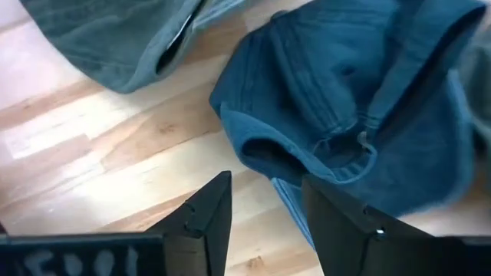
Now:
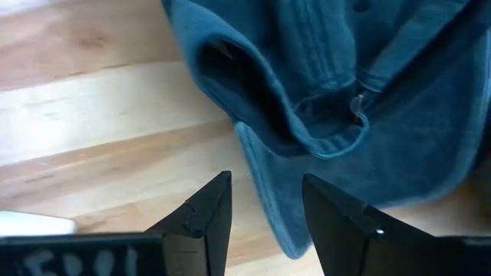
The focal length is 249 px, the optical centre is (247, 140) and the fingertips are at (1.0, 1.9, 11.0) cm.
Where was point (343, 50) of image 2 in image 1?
[341, 105]
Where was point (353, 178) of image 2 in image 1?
[375, 192]
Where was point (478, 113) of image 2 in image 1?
[461, 132]
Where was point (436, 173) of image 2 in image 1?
[445, 180]
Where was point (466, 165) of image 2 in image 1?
[467, 171]
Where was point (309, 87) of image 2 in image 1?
[322, 133]
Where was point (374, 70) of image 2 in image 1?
[369, 113]
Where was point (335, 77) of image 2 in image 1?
[339, 124]
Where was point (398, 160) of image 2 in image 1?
[410, 173]
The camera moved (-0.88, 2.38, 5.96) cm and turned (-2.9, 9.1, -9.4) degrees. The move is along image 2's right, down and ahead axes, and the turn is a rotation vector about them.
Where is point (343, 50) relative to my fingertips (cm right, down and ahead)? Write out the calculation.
Same point in image 1: (341, 105)
Lens distortion: small
With the camera's turn undone = (341, 105) rotated by (2.9, -9.1, 9.4) degrees = (304, 106)
Shift in y = 106 - 50 = 56 px
Pixels from centre = 106 - 140 = -34 px
Depth = (focal length · move down - pixels from centre · move ahead) / shift = (249 · 2.38 - (-34) · 5.96) / 56 = (592.62 - (-202.64)) / 56 = 795.26 / 56 = 14.2 cm
Right of the camera = (x - centre x) · depth / focal length = (343 - 247) · 14.2 / 249 = 5.5 cm
Down from the camera = (y - centre y) · depth / focal length = (50 - 140) · 14.2 / 249 = -5.1 cm
Offset = (right, down, depth) - fingertips = (5.5, -5.1, 14.2) - (1.0, 1.9, 11.0) = (4.5, -7.0, 3.2) cm
If I closed now, would that point be between the fingertips? no
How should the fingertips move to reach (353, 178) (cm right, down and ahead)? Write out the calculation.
Same point in image 1: (375, 192)
Lens distortion: small
With the camera's turn undone = (375, 192) rotated by (2.9, -9.1, 9.4) degrees = (319, 192)
Shift in x = 319 - 353 = -34 px
Pixels from centre = 319 - 247 = 72 px
Depth = (focal length · move right - pixels from centre · move ahead) / shift = (249 · (-0.88) - 72 · 5.96) / (-34) = (-219.12 - 429.12) / (-34) = -648.24 / (-34) = 19.1 cm
Right of the camera = (x - centre x) · depth / focal length = (353 - 247) · 19.1 / 249 = 8.1 cm
Down from the camera = (y - centre y) · depth / focal length = (178 - 140) · 19.1 / 249 = 2.9 cm
Offset = (right, down, depth) - fingertips = (8.1, 2.9, 19.1) - (1.0, 1.9, 11.0) = (7.1, 1.0, 8.1) cm
If I closed now, would that point be between the fingertips? no
